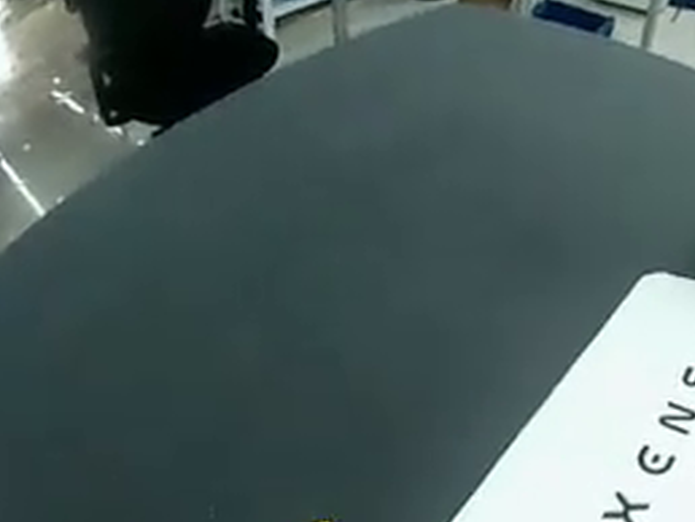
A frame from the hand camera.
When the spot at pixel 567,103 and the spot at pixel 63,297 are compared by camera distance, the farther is the spot at pixel 567,103.
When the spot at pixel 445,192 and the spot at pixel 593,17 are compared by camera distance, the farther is the spot at pixel 593,17.
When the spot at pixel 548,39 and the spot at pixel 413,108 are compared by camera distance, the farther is the spot at pixel 548,39.
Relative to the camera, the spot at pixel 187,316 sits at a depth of 37.9 cm.
